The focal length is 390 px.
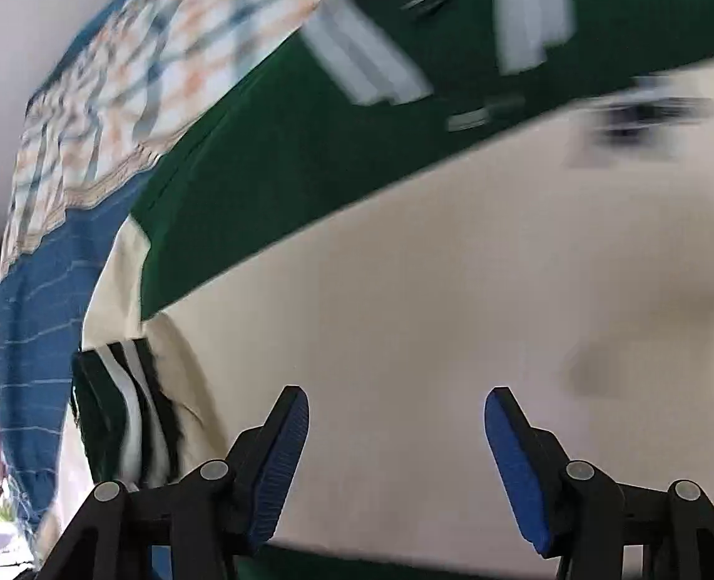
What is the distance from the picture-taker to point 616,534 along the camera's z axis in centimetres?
4.7

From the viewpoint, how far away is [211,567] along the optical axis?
47mm

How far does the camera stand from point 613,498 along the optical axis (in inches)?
2.16

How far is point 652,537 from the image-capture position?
0.160ft

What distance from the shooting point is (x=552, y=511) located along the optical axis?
0.060 metres
